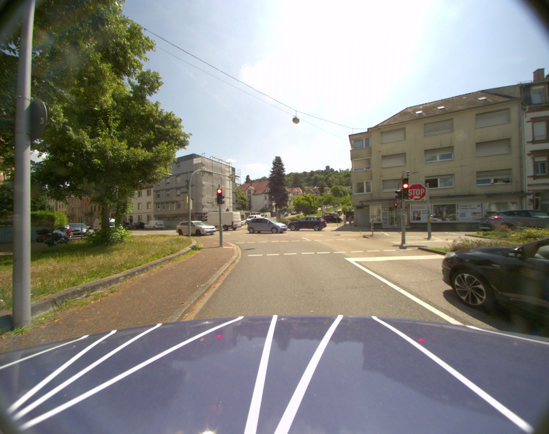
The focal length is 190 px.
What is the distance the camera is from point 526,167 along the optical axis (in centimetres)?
1834

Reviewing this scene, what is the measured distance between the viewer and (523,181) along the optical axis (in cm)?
1844

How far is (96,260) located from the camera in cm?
658

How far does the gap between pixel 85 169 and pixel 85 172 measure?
0.46 ft

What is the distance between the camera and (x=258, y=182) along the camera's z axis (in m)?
75.0

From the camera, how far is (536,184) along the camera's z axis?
1820 cm

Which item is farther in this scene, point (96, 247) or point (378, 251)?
point (96, 247)

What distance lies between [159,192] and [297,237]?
40276mm

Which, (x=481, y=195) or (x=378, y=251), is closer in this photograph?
(x=378, y=251)

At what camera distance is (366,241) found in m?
11.8

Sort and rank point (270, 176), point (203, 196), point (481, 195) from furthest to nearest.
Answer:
point (270, 176) > point (203, 196) > point (481, 195)

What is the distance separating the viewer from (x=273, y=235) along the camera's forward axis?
1727 centimetres

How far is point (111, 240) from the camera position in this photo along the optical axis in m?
9.30

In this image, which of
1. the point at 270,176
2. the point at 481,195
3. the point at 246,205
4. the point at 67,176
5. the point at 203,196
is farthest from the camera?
the point at 270,176

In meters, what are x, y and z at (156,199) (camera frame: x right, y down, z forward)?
(-26.91, -4.35, 43.65)

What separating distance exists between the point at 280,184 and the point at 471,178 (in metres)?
53.5

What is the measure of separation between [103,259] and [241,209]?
2258 inches

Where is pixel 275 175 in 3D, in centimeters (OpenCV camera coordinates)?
(-20, -1587, 7104)

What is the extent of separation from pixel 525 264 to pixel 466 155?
83.4 feet

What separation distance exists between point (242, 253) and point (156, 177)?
575cm

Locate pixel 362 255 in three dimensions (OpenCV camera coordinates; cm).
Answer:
(364, 149, 804)

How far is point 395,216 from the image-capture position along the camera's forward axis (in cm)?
2687

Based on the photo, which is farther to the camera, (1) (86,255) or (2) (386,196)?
(2) (386,196)
